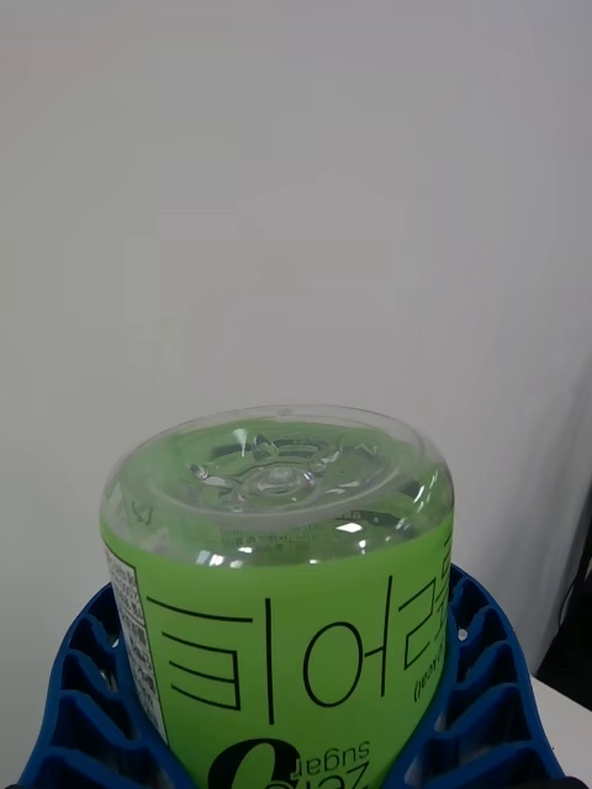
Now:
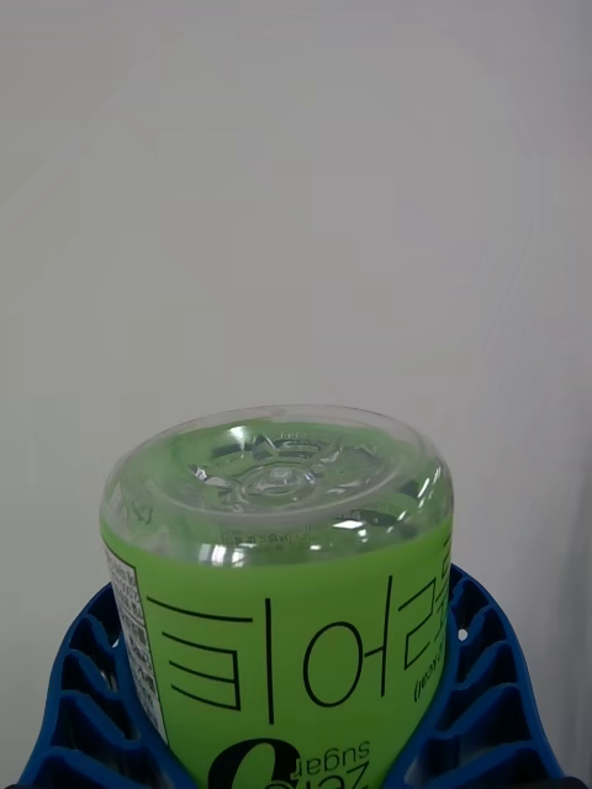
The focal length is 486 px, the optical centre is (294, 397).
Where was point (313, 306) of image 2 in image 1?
[386, 307]
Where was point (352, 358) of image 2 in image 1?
[408, 340]
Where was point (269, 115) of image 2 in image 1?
[369, 166]
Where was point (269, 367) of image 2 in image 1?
[352, 355]
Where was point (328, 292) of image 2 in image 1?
[397, 295]
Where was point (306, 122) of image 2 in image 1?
[395, 165]
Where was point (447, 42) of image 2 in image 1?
[517, 66]
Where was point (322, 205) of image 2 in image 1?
[400, 229]
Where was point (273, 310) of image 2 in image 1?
[359, 314]
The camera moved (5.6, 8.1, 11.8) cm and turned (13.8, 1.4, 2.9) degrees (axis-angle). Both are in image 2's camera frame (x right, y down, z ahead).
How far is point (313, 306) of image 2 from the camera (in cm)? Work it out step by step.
Match in image 1: (386, 307)
Lens distortion: small
Without the rotation = (386, 307) rotated by (-13.8, -1.4, -2.9) degrees = (371, 421)
Disparity in y = 421 - 306 = 115 px
Pixels from centre = 421 - 397 = 24 px
Depth = (focal length · move down - pixels from centre · move ahead) / disparity = (486 · 8.1 - 24 · 11.8) / 115 = (3936.6 - 283.2) / 115 = 3653.4 / 115 = 31.8 cm
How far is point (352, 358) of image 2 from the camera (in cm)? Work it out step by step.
Match in image 1: (408, 340)
Lens distortion: small
Without the rotation = (408, 340) rotated by (-13.8, -1.4, -2.9) degrees = (395, 452)
Disparity in y = 452 - 358 = 94 px
Pixels from centre = 452 - 397 = 55 px
Depth = (focal length · move down - pixels from centre · move ahead) / disparity = (486 · 8.1 - 55 · 11.8) / 94 = (3936.6 - 649) / 94 = 3287.6 / 94 = 35.0 cm
